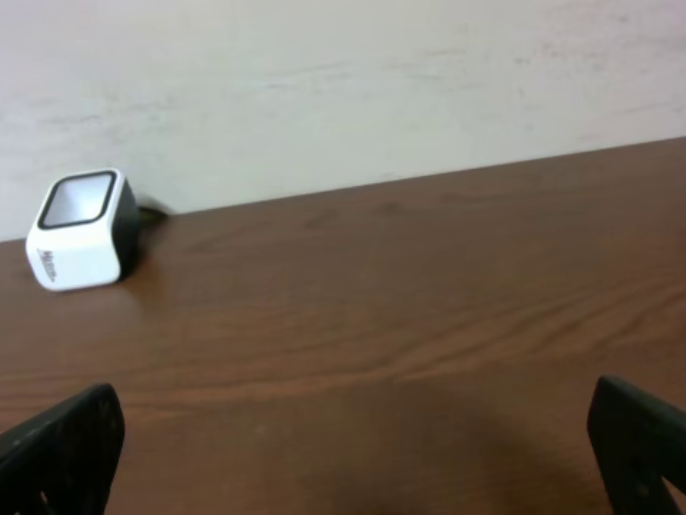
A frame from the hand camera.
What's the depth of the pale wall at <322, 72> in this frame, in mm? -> 526 mm
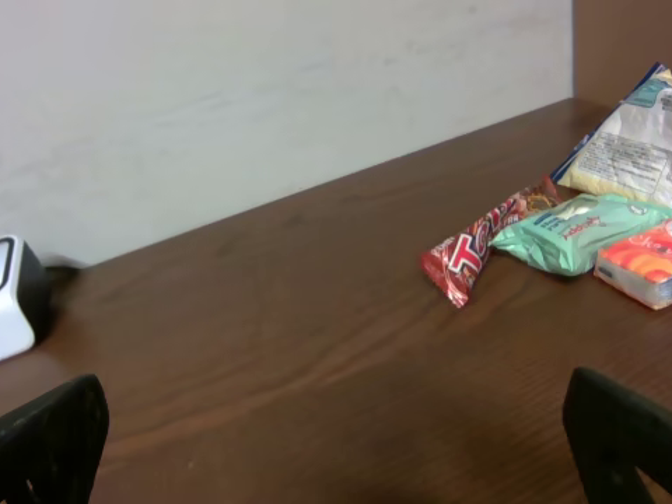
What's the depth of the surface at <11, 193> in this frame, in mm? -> 522 mm
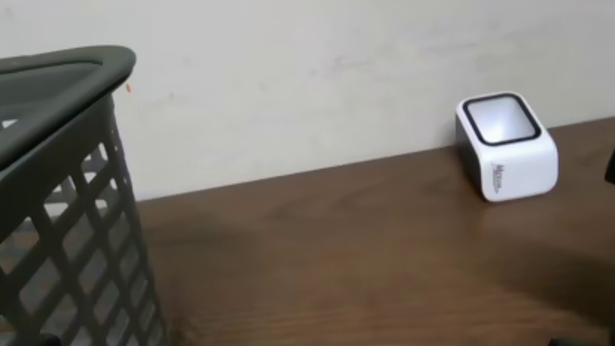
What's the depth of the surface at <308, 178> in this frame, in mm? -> 684 mm
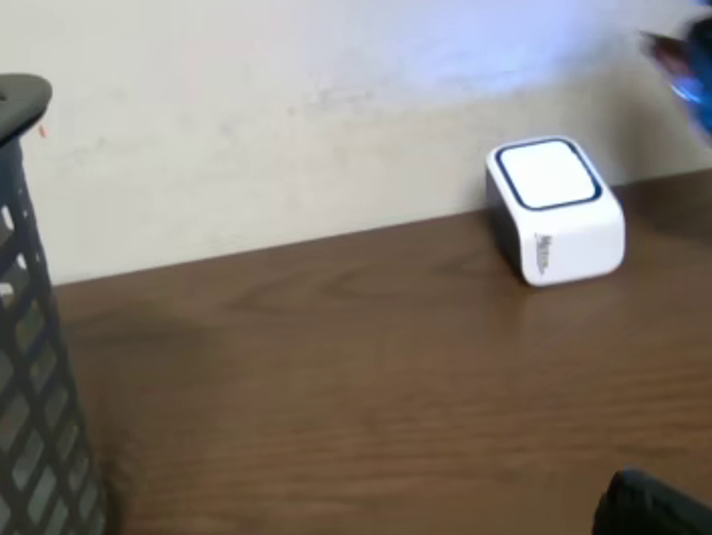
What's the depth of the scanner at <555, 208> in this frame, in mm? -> 566 mm
